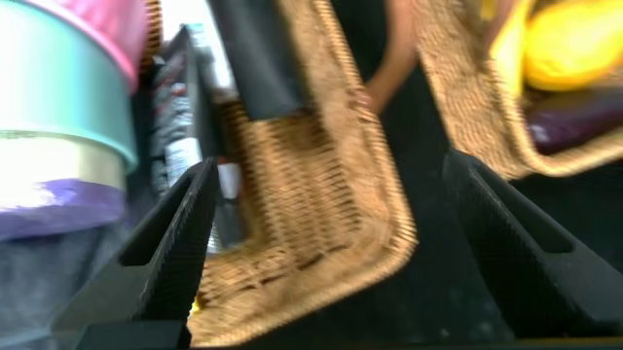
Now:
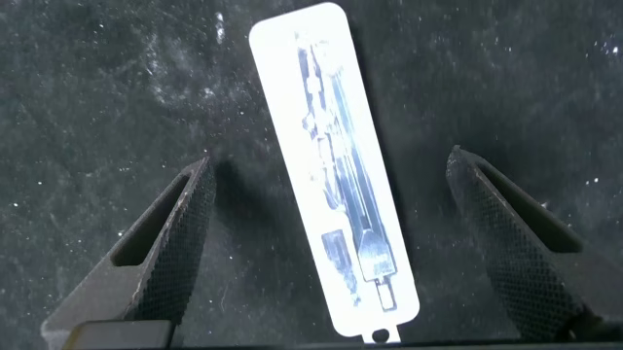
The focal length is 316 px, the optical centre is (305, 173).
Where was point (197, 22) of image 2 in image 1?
out of view
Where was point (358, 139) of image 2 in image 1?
out of view
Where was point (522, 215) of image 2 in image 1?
on the gripper
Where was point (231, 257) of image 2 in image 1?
out of view
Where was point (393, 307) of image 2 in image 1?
out of view
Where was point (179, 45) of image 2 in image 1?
out of view
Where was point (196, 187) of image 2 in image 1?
on the gripper
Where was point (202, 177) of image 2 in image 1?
on the gripper
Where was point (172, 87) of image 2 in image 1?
out of view
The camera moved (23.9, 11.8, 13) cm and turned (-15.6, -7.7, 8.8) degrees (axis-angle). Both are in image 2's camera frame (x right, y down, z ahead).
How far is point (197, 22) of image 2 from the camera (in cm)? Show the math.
In image 1: out of view, so can't triangulate
Depth by eye ≈ 12.3 cm
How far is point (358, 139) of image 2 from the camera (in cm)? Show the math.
In image 1: out of view, so can't triangulate
Depth by eye ≈ 12.1 cm
